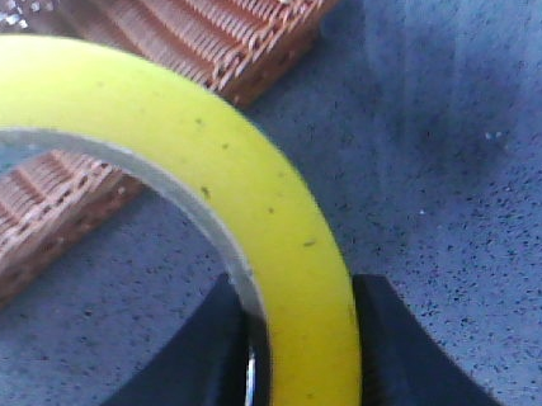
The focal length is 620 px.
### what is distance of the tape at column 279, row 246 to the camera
89 mm

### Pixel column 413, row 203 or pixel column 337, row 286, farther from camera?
pixel column 413, row 203

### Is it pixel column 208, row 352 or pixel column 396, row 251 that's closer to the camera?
pixel column 208, row 352

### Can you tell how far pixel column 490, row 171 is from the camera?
337 mm

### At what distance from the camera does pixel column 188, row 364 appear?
84 mm

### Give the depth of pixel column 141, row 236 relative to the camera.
364 mm

